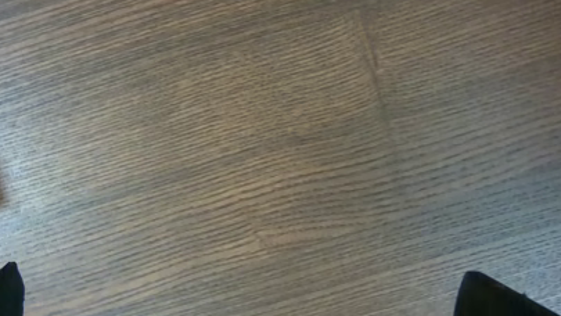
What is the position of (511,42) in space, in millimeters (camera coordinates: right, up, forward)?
(113, 57, 227)

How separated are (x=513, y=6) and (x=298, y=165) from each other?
0.131 meters

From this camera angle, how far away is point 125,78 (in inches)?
8.39

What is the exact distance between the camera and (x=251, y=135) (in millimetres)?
221

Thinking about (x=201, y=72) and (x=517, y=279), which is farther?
(x=517, y=279)

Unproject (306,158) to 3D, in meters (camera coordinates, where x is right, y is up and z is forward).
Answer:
(0.012, 0.000, 0.224)

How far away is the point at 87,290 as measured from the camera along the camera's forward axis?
0.728 feet

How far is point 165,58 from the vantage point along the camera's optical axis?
0.214 metres

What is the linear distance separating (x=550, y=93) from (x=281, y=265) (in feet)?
0.516

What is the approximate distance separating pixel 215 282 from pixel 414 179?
11.1 centimetres

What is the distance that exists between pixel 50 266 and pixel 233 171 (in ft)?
0.341

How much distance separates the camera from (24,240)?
0.217m

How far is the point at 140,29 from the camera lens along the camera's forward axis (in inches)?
8.32

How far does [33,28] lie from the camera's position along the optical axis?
207 mm

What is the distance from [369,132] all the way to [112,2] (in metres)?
0.141

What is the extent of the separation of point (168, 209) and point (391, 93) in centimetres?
12.4

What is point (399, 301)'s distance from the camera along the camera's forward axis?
0.773 feet

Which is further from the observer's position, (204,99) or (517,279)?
(517,279)

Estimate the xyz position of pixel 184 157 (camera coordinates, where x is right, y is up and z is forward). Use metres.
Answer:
(-0.047, 0.000, 0.219)

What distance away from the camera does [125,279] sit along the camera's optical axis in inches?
8.77
